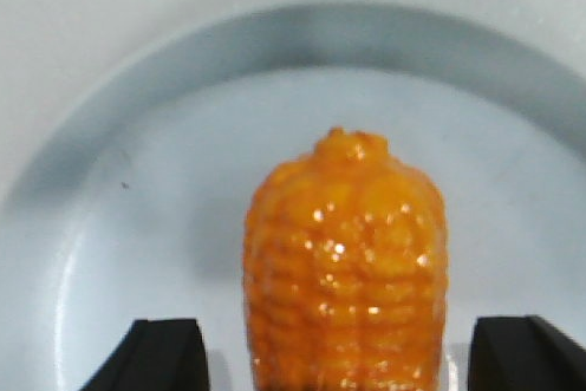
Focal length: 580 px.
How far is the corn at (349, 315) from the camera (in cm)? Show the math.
True span ≈ 4.0 cm
Edge pixels: (247, 315), (444, 315)
Span in the image = 444 - 247 = 197 px
Distance from the camera = focal length × true span / span in the image = 580 × 4.0 / 197 = 11.8 cm
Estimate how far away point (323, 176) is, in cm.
11.3
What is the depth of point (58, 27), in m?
0.147
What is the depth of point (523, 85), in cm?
13.9
